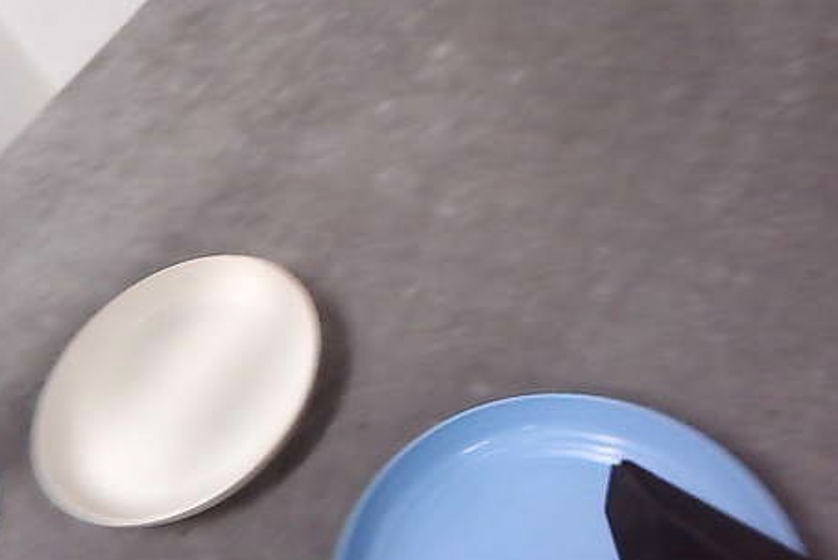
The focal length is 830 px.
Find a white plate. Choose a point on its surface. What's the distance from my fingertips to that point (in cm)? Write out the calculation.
Where the fingertips would meet: at (307, 489), depth ≈ 12.3 cm
White plate: at (178, 392), depth ≈ 54.2 cm
Ahead = object depth − fingertip depth = 54.2 − 12.3 = 41.9 cm
Right of the fingertips ≈ -8.1 cm
Down from the fingertips ≈ 3.8 cm
Distance = √(ahead² + right² + down²) = √(41.9² + (-8.1)² + 3.8²) = 42.8 cm
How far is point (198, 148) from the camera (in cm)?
71.8
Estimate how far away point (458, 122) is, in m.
0.604
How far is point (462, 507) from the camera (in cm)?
40.7
